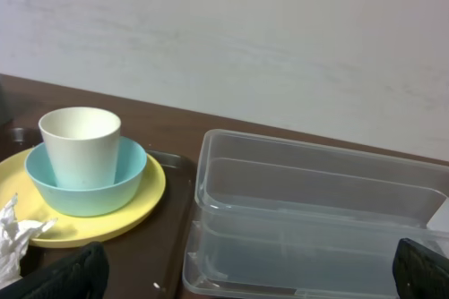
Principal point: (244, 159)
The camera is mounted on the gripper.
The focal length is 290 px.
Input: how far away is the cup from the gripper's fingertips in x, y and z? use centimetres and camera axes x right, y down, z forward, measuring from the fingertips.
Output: (-18.0, -6.8, 22.0)
